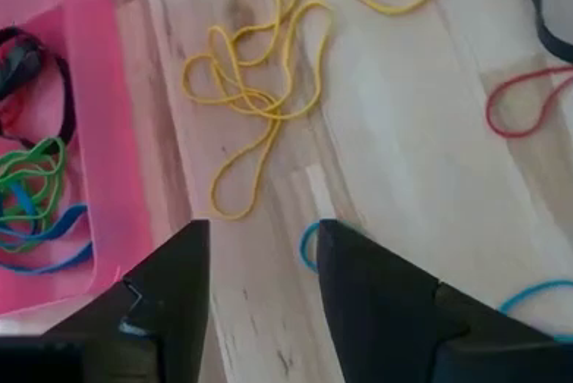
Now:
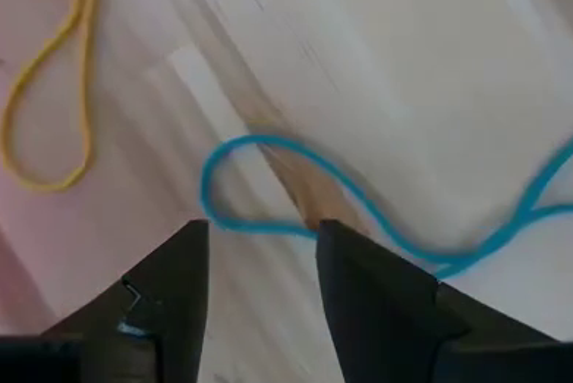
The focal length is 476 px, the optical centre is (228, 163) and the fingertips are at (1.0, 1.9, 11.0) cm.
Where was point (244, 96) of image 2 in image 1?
[339, 198]
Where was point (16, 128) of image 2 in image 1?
[220, 185]
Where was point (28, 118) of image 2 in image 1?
[227, 181]
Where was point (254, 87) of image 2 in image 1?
[346, 194]
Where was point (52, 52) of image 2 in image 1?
[249, 151]
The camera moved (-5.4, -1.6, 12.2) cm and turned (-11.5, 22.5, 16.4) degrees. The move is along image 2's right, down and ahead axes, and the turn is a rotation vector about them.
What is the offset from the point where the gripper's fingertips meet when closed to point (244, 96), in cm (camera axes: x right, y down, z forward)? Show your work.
Same point in image 1: (339, 198)
Lens distortion: small
With the camera's turn undone = (339, 198) rotated by (11.5, -22.5, -16.4) degrees = (143, 97)
Parallax in x = 143 - 244 = -101 px
Pixels from centre = 143 - 228 = -85 px
Depth = (focal length * move right - pixels from centre * move ahead) / parallax = (476 * (-5.4) - (-85) * 12.2) / (-101) = (-2570.4 - (-1037)) / (-101) = -1533.4 / (-101) = 15.2 cm
Right of the camera = (x - centre x) * depth / focal length = (244 - 228) * 15.2 / 476 = 0.5 cm
Down from the camera = (y - centre y) * depth / focal length = (96 - 163) * 15.2 / 476 = -2.1 cm
From the fingertips = (right, down, depth) - fingertips = (0.5, -2.1, 15.2) - (1.0, 1.9, 11.0) = (-0.5, -4.0, 4.2) cm
Is that point where the fingertips would close? no
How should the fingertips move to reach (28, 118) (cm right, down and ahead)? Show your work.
Same point in image 1: (227, 181)
Lens distortion: small
With the camera's turn undone = (227, 181) rotated by (11.5, -22.5, -16.4) degrees = (22, 111)
Parallax in y = 111 - 118 = -7 px, too small to triangulate
Depth by eye ~ 15.7 cm
Right of the camera = (x - centre x) * depth / focal length = (28 - 228) * 15.7 / 476 = -6.6 cm
Down from the camera = (y - centre y) * depth / focal length = (118 - 163) * 15.7 / 476 = -1.5 cm
From the fingertips = (right, down, depth) - fingertips = (-6.6, -1.5, 15.7) - (1.0, 1.9, 11.0) = (-7.6, -3.4, 4.7) cm
Is that point where the fingertips would close? no
